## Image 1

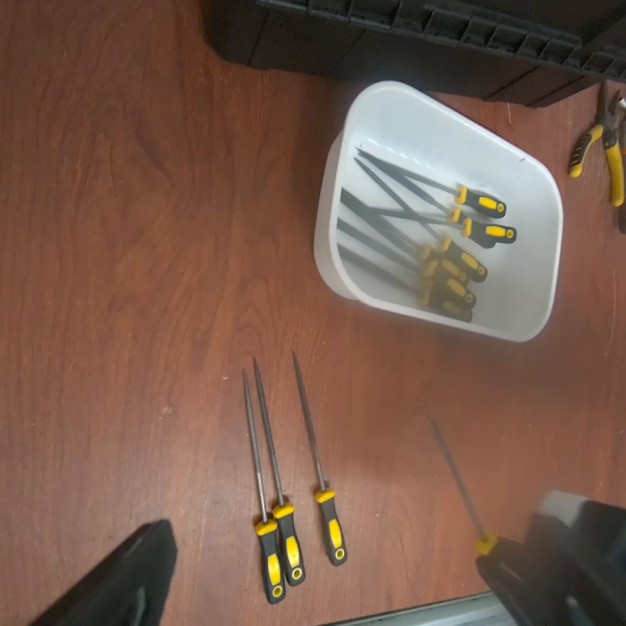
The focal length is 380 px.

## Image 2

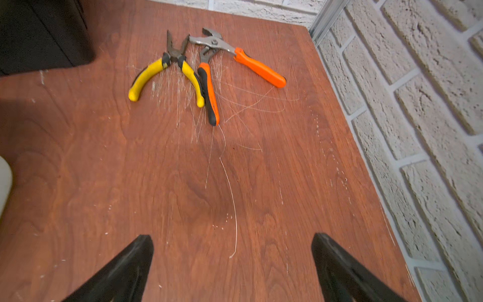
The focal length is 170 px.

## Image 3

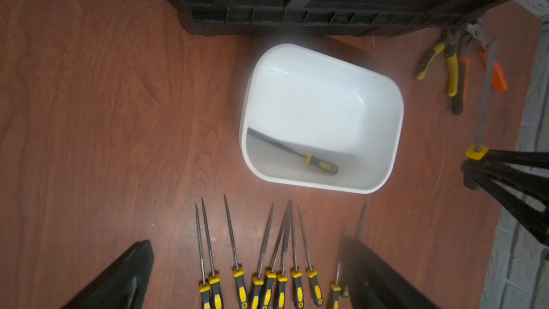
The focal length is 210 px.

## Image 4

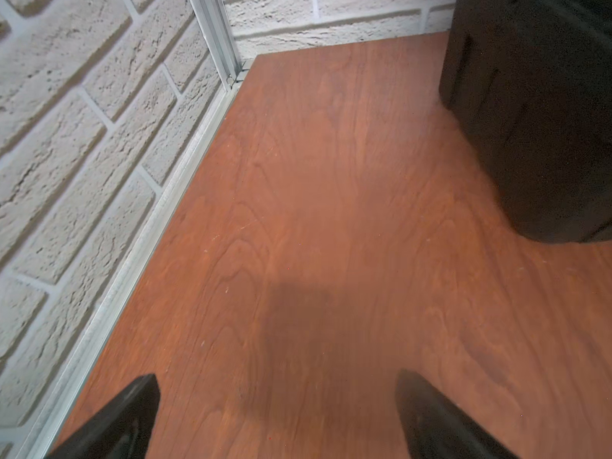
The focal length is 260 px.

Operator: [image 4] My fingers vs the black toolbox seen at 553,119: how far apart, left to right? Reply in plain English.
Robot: Probably 14.6 cm right.
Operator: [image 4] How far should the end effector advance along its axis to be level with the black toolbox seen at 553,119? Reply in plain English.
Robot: Around 8.6 cm to go.
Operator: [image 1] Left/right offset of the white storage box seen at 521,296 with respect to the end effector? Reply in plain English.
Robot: It comes to 17.4 cm right.
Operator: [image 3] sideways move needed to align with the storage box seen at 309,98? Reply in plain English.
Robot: Approximately 10.0 cm right.
